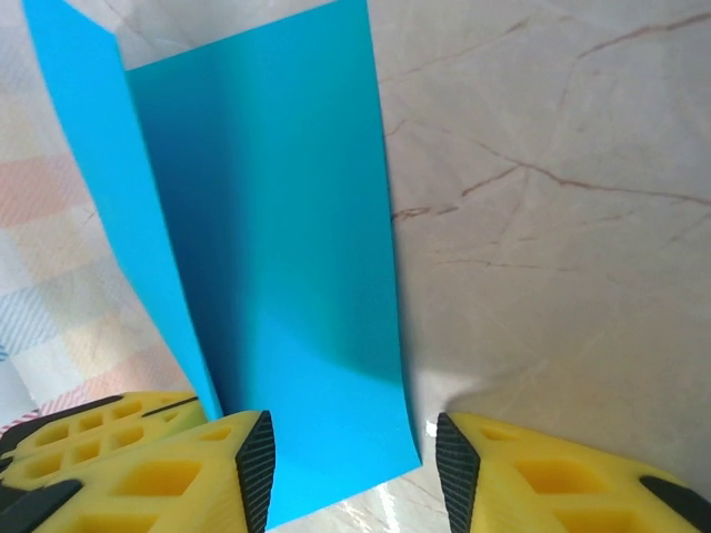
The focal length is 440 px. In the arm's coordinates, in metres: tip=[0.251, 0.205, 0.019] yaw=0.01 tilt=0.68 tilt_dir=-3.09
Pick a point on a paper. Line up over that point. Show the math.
Paper: pixel (267, 244)
Spot straight below the gripper: (384, 405)
Gap right in the picture ≈ -0.031 m
Gap up in the picture ≈ 0.033 m
Picture right, in the arm's axes = (cos(yaw), sin(yaw)) = (cos(0.01), sin(0.01)) = (1.000, 0.010)
Picture up, in the arm's axes = (-sin(yaw), cos(yaw)) = (-0.010, 1.000)
Move = gap right · picture right + gap up · picture up = -0.031 · (1.000, 0.010) + 0.033 · (-0.010, 1.000) = (-0.031, 0.033) m
Goal = tip + move = (0.251, 0.205) + (-0.031, 0.033) = (0.220, 0.238) m
Length of the move = √((-0.031)² + 0.033²) = 0.045 m
Lined up to begin with (within 0.02 m)? 0.045 ≥ 0.02, so no
